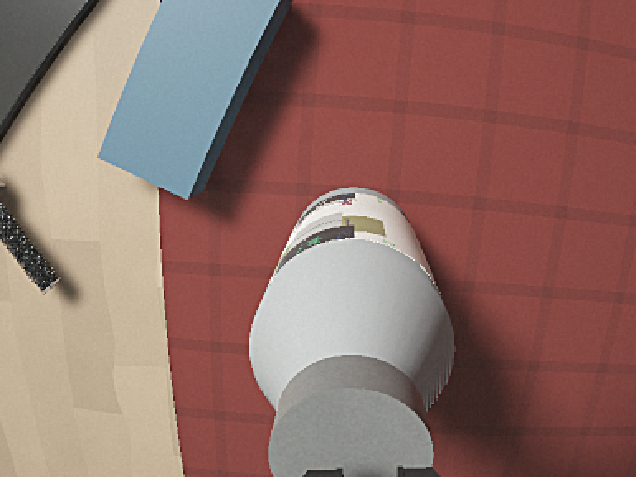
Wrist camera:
Tell me how far into the scene the bottle @ (352, 322) sits, measured from the camera. Measure in metres.
The bottle @ (352, 322) sits about 0.115 meters away.
Camera-to-block @ (194, 73) range in metres?
The camera is 0.199 meters from the block @ (194, 73).
Can you tell how far the spot at (189, 225) is from the camera in metres?
About 0.239 meters.
Straight-line distance, the spot at (436, 195) to the block @ (194, 73) in metres?
Best guess: 0.108 meters.
Check which of the spot at (436, 195) and the spot at (433, 337) is farther from the camera.
The spot at (436, 195), it's more distant.
Report the depth value at the spot at (559, 159). Measure in metres.
0.222 meters from the camera.
Given the spot at (496, 251) and the spot at (38, 469), return the one closer to the camera.
Pretty sure it's the spot at (496, 251).
How much distance separates the camera from the spot at (524, 307) in metres?
About 0.239 meters from the camera.
